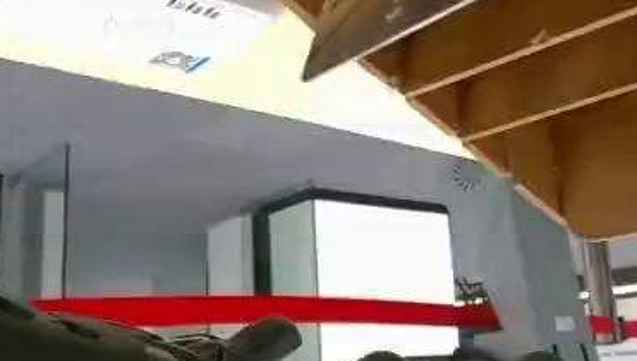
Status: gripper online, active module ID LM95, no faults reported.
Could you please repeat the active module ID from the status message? LM95
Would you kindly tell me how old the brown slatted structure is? Sorry, the photo can't show its age.
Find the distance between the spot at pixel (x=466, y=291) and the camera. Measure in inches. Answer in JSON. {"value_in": 178.2}
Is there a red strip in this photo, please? Yes, there is.
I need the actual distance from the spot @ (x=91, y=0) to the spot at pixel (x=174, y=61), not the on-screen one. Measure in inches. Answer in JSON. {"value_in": 2.5}
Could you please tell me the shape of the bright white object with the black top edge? It is boxy, with flat rectangular sides.
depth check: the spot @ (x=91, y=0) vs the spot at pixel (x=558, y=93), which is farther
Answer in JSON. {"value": "spot @ (x=91, y=0)"}
